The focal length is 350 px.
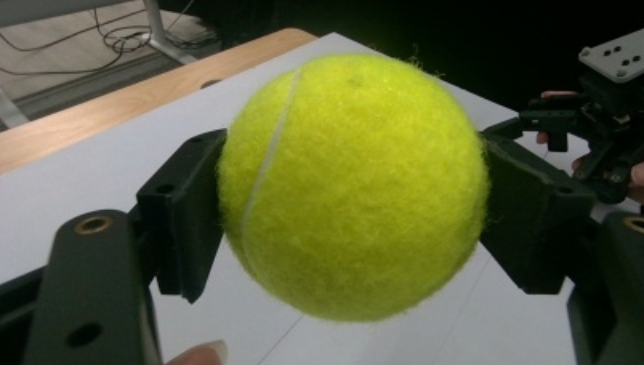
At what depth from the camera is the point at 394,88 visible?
3.25 inches

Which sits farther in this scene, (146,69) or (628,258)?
(146,69)

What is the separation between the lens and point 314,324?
25.6 centimetres

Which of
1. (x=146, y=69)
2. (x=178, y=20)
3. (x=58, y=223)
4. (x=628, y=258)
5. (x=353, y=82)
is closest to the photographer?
(x=628, y=258)

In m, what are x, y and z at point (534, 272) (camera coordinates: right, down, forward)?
(0.051, 0.022, 0.083)

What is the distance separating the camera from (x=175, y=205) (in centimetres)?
7.5

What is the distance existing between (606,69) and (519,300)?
7.90 inches

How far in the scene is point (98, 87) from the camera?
1.626 m

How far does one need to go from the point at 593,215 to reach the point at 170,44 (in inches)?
80.88

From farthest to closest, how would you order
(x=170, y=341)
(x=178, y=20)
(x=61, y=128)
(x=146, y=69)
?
(x=178, y=20) > (x=146, y=69) > (x=61, y=128) > (x=170, y=341)

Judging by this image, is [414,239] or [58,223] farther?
[58,223]

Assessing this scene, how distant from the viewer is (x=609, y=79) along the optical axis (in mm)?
279

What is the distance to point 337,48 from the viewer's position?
1.919ft

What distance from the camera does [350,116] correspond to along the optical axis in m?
0.078

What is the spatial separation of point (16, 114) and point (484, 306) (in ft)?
5.716

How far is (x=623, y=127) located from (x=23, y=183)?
0.535 m

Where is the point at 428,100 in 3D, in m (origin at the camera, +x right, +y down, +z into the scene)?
(0.026, -0.020, 0.085)

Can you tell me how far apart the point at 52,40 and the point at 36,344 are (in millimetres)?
2433

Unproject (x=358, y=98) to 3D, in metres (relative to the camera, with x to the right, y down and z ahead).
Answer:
(0.008, -0.019, 0.079)

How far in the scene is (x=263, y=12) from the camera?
5.347 feet

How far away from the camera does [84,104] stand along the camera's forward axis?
44.6 cm

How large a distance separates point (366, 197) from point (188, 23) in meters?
2.452

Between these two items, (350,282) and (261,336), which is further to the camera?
(261,336)
